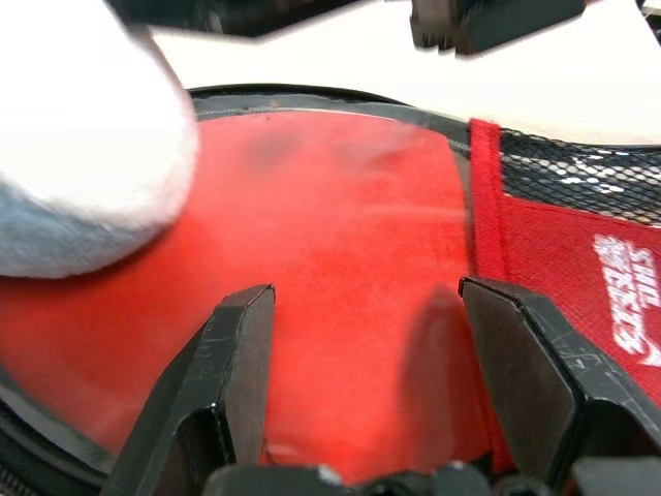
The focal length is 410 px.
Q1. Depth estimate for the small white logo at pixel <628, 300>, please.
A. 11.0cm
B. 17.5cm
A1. A

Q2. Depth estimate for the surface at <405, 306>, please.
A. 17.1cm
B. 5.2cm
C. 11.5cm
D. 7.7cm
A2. C

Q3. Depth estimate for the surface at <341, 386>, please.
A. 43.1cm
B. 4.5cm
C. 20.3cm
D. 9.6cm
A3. D

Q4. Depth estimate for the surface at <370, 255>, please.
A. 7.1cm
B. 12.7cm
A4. B

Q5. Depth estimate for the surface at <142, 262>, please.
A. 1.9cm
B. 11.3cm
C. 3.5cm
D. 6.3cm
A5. B

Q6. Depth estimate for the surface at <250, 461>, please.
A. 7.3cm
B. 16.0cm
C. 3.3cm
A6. A

